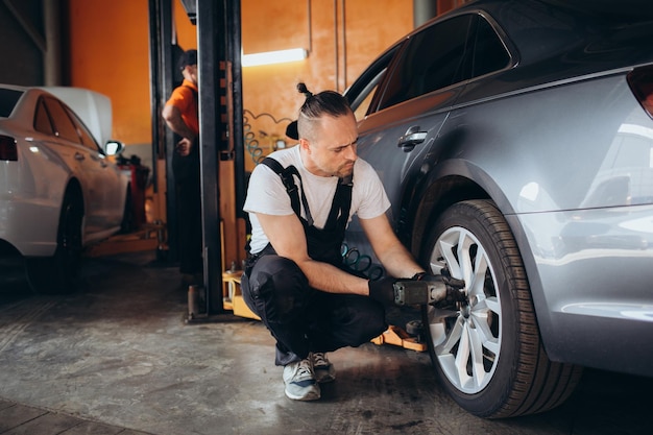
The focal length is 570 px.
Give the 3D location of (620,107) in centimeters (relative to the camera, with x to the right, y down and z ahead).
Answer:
(72, -27, 141)

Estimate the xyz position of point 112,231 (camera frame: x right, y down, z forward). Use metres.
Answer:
(-2.18, 0.14, 5.83)

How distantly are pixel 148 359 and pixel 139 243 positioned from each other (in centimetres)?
417

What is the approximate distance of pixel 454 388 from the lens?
2010mm

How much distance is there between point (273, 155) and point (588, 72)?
3.64 feet

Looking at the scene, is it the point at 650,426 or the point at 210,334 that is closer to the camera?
the point at 650,426

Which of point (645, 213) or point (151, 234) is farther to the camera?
point (151, 234)

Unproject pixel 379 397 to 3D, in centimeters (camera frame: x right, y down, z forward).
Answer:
(20, 67, 213)

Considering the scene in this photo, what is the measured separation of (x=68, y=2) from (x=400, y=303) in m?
11.7

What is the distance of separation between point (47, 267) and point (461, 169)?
3338 millimetres

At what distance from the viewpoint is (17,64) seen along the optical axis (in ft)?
33.7

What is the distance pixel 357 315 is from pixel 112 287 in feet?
10.1

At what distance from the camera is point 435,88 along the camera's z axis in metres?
2.43

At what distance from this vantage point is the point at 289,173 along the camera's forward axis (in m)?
2.09

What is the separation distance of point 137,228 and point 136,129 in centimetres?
337

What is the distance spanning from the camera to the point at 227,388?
227cm

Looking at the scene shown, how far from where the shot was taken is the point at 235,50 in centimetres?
348

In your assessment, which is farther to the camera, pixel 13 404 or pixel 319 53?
pixel 319 53

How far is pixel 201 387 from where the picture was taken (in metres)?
2.29

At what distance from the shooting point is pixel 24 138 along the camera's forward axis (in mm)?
3689

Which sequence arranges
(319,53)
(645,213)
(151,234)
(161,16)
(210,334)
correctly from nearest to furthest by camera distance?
(645,213) → (210,334) → (161,16) → (151,234) → (319,53)

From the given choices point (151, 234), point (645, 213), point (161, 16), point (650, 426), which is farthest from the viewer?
point (151, 234)

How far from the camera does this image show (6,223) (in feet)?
11.6
